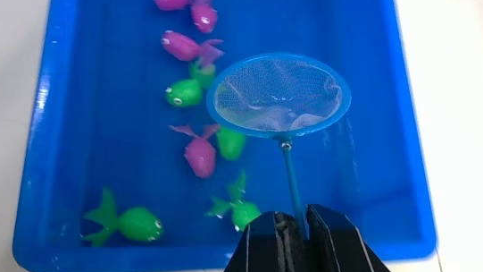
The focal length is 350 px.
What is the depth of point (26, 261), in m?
0.12
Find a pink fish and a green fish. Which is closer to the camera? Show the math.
Pink fish: pixel (178, 44), depth ≈ 22.3 cm
Green fish: pixel (137, 225), depth ≈ 18.5 cm
Compare the depths: 18.5 < 22.3
Closer to the camera: green fish
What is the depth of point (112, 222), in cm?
19.2
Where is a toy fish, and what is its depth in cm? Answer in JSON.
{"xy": [199, 151], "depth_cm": 20.9}
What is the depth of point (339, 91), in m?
0.18
